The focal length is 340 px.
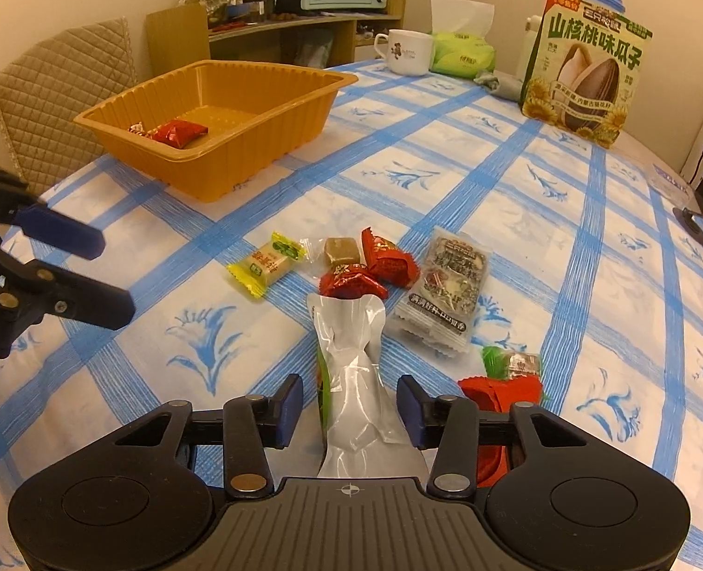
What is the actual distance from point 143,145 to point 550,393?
32.5cm

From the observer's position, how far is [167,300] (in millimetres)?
201

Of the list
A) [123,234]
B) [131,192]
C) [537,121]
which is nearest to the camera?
[123,234]

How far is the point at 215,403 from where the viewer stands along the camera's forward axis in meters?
0.161

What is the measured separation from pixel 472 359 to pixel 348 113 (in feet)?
1.128

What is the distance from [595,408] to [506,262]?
124 millimetres

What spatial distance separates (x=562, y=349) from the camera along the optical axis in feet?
0.636

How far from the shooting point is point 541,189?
322mm

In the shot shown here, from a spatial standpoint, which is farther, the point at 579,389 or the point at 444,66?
the point at 444,66

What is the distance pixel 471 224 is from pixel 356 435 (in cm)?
20.3

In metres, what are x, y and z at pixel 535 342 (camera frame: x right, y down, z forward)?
(0.117, 0.035, 0.197)

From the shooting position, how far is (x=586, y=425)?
0.524 ft

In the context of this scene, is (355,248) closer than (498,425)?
No

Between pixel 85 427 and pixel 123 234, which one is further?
pixel 123 234

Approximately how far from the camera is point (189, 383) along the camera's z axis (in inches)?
6.56

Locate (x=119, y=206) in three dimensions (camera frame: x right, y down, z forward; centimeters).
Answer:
(-21.6, -7.6, 26.5)

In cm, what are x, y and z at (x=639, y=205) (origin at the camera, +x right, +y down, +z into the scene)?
(39.3, -11.5, 34.4)

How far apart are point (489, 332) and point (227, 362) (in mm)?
154

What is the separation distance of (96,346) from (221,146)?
157 mm

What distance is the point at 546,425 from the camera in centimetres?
7.2

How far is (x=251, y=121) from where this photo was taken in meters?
0.228

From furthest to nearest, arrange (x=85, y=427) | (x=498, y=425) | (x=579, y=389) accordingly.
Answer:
(x=579, y=389), (x=85, y=427), (x=498, y=425)
